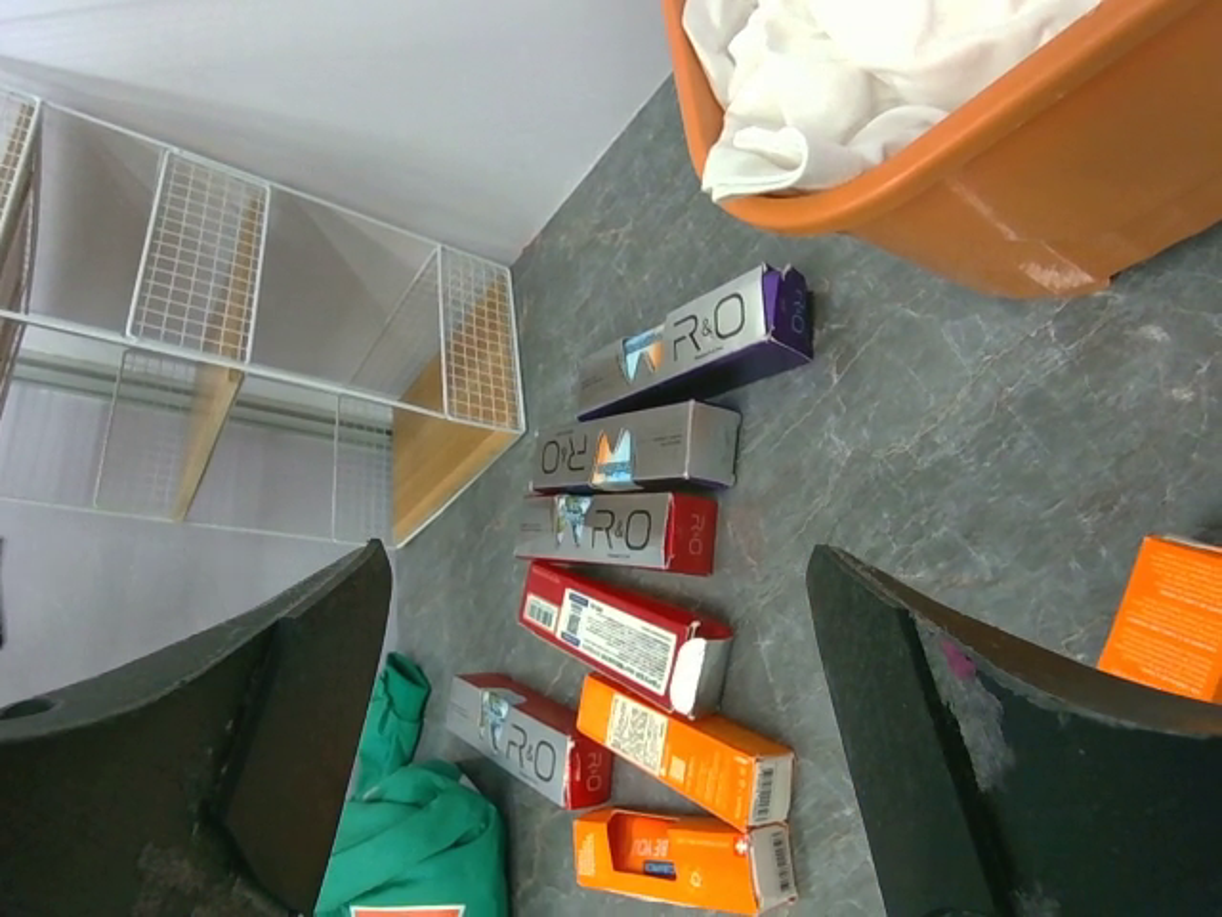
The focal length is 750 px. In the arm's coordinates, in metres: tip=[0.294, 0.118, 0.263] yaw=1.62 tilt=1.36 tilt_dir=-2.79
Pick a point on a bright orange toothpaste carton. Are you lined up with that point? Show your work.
Bright orange toothpaste carton: pixel (1165, 640)
Going straight down, the gripper lands at: (1121, 634)
Gap right in the picture: about 0.026 m
Gap up in the picture: about -0.007 m
Picture right, in the arm's axes = (cos(yaw), sin(yaw)) = (cos(1.62), sin(1.62)) = (-0.049, 0.999)
Picture up, in the arm's axes = (-sin(yaw), cos(yaw)) = (-0.999, -0.049)
Move = gap right * picture right + gap up * picture up = 0.026 * (-0.049, 0.999) + (-0.007) * (-0.999, -0.049) = (0.006, 0.026) m
Target = tip + move = (0.294, 0.118) + (0.006, 0.026) = (0.300, 0.144) m
Distance to move = sqrt(0.006^2 + 0.026^2) = 0.027 m
Lined up (within 0.02 m)? 0.027 >= 0.02, so no
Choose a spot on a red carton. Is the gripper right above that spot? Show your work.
Red carton: pixel (663, 650)
Going straight down, the gripper lands at: (1121, 634)
Gap right in the picture: about -0.228 m
Gap up in the picture: about 0.008 m, ignoring height (the point only appears below the landing spot because of the viewpoint)
Picture right, in the arm's axes = (cos(yaw), sin(yaw)) = (cos(1.62), sin(1.62)) = (-0.049, 0.999)
Picture up, in the arm's axes = (-sin(yaw), cos(yaw)) = (-0.999, -0.049)
Move = gap right * picture right + gap up * picture up = -0.228 * (-0.049, 0.999) + 0.008 * (-0.999, -0.049) = (0.003, -0.228) m
Target = tip + move = (0.294, 0.118) + (0.003, -0.228) = (0.297, -0.110) m
Distance to move = sqrt(0.003^2 + (-0.228)^2) = 0.228 m
Lined up (within 0.02 m)? 0.228 >= 0.02, so no
